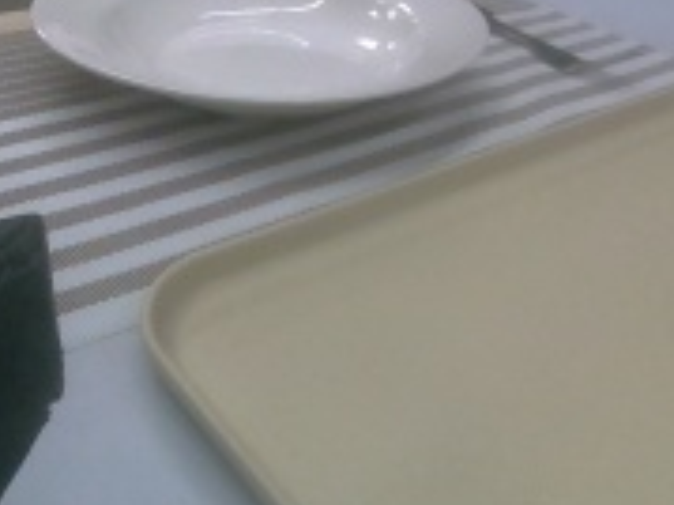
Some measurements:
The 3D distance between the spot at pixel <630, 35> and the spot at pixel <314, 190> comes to 28.5 cm.
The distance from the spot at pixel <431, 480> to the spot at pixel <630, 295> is 11.0 cm.
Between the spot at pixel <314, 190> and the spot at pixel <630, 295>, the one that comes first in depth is the spot at pixel <630, 295>.
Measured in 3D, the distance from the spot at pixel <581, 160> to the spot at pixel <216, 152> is 15.6 cm.
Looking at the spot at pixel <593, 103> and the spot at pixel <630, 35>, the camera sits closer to the spot at pixel <593, 103>.
